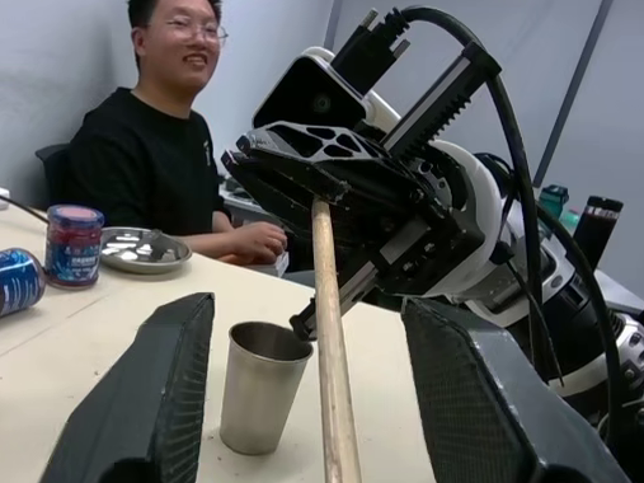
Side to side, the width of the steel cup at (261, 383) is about 4.9 centimetres.
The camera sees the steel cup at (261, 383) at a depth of 34.6 centimetres.
